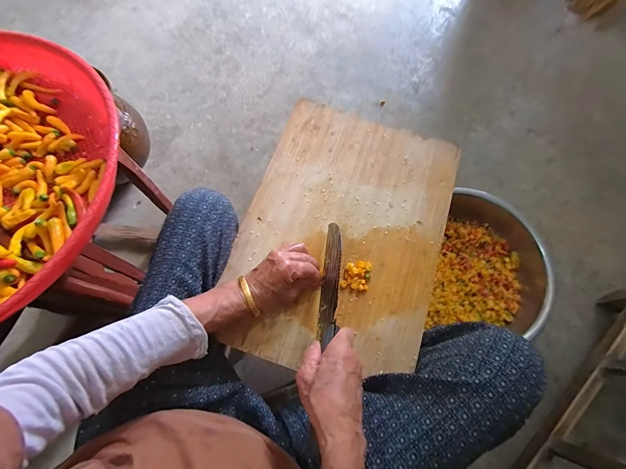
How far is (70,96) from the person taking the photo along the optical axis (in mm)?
503

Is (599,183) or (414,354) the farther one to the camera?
(599,183)

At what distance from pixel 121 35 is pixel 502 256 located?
1339 millimetres

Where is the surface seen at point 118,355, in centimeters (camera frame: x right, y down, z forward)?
(-19.8, 12.4, 32.6)

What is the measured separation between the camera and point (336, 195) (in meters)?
0.541

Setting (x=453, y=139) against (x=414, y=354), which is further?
(x=453, y=139)

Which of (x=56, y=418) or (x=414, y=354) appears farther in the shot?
(x=414, y=354)

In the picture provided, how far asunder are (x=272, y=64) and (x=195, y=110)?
0.941 feet

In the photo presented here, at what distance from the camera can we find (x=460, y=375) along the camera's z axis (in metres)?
0.353

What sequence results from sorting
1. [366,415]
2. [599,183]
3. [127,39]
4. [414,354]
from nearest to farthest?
[366,415]
[414,354]
[599,183]
[127,39]

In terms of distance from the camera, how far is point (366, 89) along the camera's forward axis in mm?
1003

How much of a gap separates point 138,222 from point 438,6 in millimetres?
1238

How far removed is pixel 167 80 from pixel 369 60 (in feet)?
2.160

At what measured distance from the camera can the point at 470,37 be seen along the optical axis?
1.096 m

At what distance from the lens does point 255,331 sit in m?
0.459

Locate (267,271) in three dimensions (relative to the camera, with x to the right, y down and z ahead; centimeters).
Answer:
(-5.9, 4.9, 41.8)

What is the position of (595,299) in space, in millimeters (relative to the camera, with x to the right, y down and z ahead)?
(716, 165, 810)

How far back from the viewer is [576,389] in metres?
0.618

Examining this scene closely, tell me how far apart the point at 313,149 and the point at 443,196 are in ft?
0.784

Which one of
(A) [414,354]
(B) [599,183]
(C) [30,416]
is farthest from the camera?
(B) [599,183]

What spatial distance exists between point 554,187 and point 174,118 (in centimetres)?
113.4

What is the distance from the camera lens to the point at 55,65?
495 millimetres

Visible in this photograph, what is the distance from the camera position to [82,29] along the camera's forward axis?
1067 millimetres
